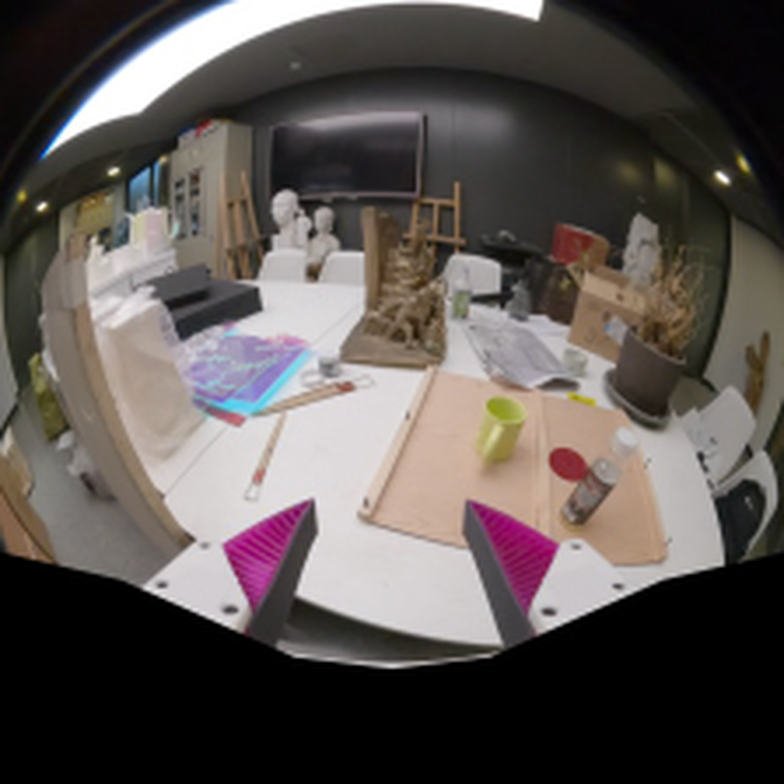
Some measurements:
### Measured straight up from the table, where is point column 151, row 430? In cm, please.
It's 6 cm up.

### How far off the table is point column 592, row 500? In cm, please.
Its height is 8 cm.

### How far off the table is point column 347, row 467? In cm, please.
Its height is 0 cm.

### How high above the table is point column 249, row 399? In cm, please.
It's 3 cm up.

